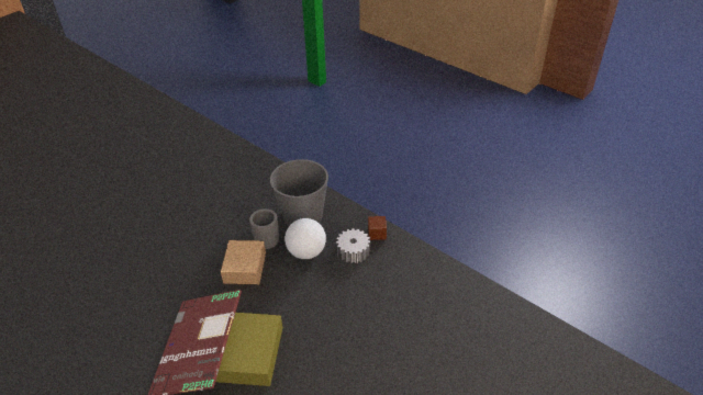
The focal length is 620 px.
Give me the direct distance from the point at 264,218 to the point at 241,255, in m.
0.08 meters
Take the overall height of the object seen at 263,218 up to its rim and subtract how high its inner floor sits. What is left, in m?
0.05 meters
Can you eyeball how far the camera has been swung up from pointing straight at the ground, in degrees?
47 degrees
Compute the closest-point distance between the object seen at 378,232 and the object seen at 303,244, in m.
0.07 meters
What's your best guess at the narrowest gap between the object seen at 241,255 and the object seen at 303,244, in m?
0.03 meters
